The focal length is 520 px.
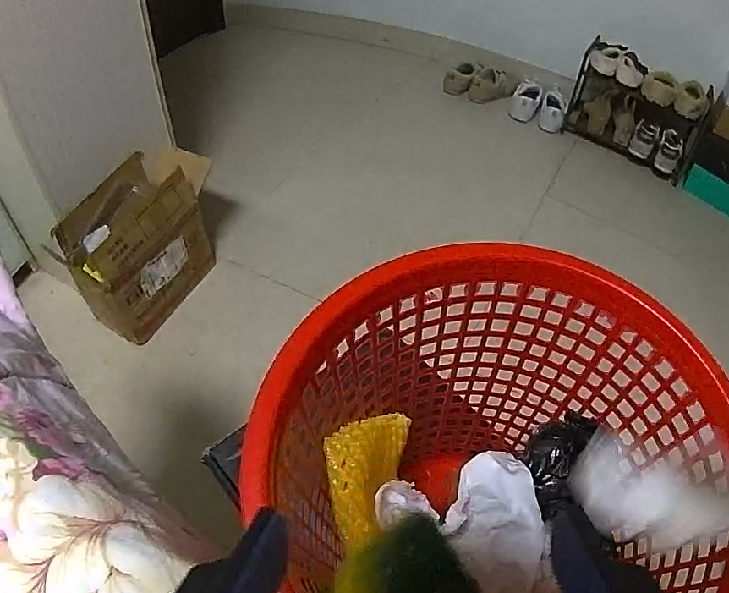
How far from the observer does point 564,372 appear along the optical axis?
0.261 meters

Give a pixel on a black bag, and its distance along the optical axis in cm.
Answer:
(550, 450), 24.5 cm

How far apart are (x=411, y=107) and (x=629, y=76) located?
0.665 m

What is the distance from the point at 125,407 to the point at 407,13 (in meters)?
1.636

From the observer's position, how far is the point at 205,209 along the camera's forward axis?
4.107 ft

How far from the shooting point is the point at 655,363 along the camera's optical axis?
215mm

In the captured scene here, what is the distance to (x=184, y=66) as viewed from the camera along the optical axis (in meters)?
1.805

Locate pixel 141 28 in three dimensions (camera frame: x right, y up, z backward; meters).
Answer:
(-0.428, 0.527, -0.840)

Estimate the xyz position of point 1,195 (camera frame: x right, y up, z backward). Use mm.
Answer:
(-811, 263, -949)

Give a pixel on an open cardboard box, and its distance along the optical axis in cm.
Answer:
[135,251], 89.5 cm

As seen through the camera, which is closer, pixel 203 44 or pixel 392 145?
pixel 392 145

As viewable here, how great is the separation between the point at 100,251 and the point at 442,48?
1451 mm

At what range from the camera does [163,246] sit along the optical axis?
95.7 centimetres

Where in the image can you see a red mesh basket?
[500, 302]

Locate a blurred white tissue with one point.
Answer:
(704, 498)

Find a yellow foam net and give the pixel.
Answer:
(360, 462)

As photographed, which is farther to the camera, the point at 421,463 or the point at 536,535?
the point at 421,463

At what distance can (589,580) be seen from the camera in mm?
81

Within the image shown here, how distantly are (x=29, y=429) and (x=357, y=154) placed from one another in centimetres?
130.1

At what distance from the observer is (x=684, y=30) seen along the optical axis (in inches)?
48.84

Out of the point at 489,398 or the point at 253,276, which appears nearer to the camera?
the point at 489,398

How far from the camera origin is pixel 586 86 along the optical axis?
1406 millimetres

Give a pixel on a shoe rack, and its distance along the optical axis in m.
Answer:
[638, 114], 1.342 m
